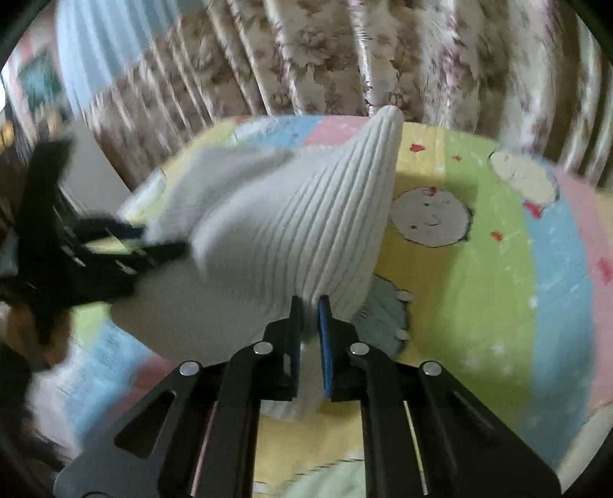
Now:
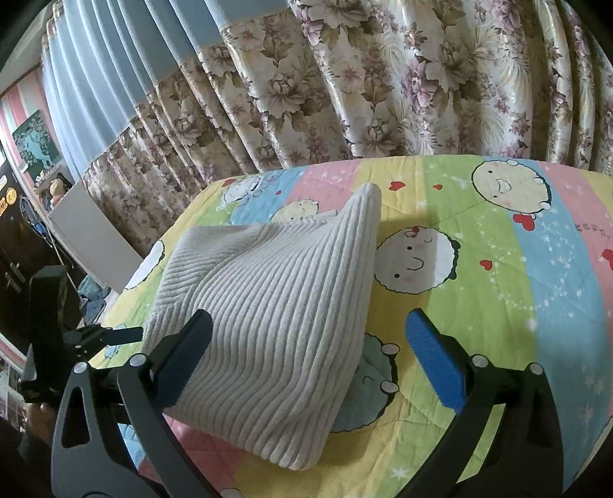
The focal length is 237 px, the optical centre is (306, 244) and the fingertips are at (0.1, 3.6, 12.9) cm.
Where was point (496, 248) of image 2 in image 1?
[507, 225]
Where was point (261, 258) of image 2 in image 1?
[271, 180]
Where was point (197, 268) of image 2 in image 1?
[204, 190]
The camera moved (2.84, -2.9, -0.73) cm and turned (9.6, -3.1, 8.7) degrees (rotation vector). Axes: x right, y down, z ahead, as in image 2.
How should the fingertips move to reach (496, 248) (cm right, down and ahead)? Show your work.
Same point in image 1: (507, 225)
Lens distortion: too large to triangulate
Depth: about 19.4 cm
Right of the camera: about 20.4 cm
Down from the camera: about 0.4 cm
Offset = (right, down, depth) - fingertips = (20.4, 0.4, 19.4) - (0.1, 3.6, 12.9) = (20.3, -3.2, 6.5) cm
Between the fingers? no
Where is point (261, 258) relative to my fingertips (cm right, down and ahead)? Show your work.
Same point in image 1: (271, 180)
Lens distortion: small
Without the rotation = (271, 180) rotated by (-9.6, 3.1, -8.7) degrees = (279, 226)
Parallax in y = 226 - 258 = -32 px
Pixels from centre = 226 - 244 = -18 px
Depth = (focal length * move down - pixels from centre * move ahead) / parallax = (237 * (-2.9) - (-18) * (-0.73)) / (-32) = (-687.3 - 13.14) / (-32) = -700.44 / (-32) = 21.9 cm
Right of the camera = (x - centre x) * depth / focal length = (261 - 306) * 21.9 / 237 = -4.2 cm
Down from the camera = (y - centre y) * depth / focal length = (258 - 244) * 21.9 / 237 = 1.3 cm
Offset = (right, down, depth) - fingertips = (-4.2, 1.3, 21.9) - (0.1, 3.6, 12.9) = (-4.3, -2.3, 9.0) cm
Between the fingers? no
